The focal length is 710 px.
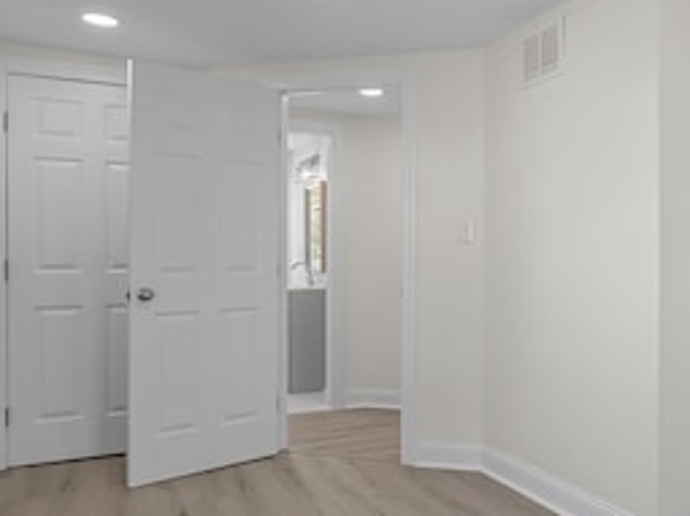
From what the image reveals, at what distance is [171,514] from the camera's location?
329cm

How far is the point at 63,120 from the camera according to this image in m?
4.27

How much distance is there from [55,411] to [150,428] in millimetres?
752

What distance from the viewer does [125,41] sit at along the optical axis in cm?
401

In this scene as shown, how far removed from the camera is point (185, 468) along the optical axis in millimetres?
3834

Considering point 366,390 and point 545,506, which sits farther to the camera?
point 366,390

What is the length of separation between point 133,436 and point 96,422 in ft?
2.27

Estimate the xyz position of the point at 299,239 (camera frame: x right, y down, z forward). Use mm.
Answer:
(-336, -171, 6937)

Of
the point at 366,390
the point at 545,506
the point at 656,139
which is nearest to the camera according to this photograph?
the point at 656,139

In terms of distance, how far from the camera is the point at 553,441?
9.89 ft

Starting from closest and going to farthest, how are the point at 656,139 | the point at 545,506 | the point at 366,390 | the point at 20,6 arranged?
the point at 656,139, the point at 545,506, the point at 20,6, the point at 366,390

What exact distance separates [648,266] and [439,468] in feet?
5.90

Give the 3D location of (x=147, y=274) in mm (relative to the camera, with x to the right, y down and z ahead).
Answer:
(-880, 83, 3774)

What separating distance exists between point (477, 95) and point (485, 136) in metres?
0.23

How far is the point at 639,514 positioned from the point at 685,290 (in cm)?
86

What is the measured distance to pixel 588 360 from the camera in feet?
9.08

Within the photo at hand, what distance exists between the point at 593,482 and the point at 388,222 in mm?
3118

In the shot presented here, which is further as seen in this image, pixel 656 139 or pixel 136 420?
pixel 136 420

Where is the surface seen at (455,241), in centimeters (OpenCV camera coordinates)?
(62, -9, 376)

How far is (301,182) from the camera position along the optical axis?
6.80 m

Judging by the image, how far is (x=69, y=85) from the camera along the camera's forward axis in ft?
14.0

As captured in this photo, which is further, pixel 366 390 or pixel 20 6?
pixel 366 390

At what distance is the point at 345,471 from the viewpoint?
3771 millimetres
